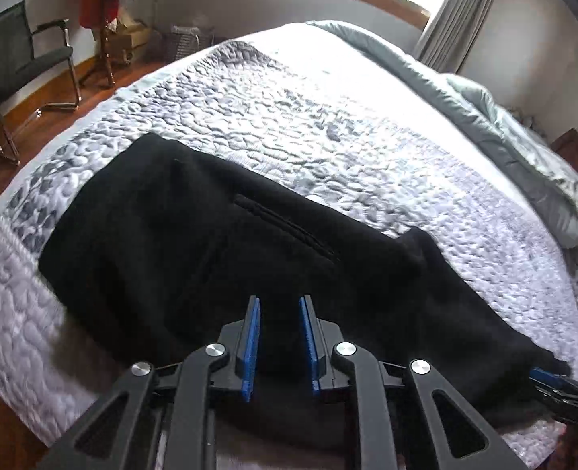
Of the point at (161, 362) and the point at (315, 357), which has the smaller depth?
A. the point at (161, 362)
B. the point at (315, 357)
B

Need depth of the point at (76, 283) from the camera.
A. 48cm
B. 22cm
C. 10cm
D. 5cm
C

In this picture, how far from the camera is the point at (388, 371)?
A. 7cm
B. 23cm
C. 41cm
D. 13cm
A

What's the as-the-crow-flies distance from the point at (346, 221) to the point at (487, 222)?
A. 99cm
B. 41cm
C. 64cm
B

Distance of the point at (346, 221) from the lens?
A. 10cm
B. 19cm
B

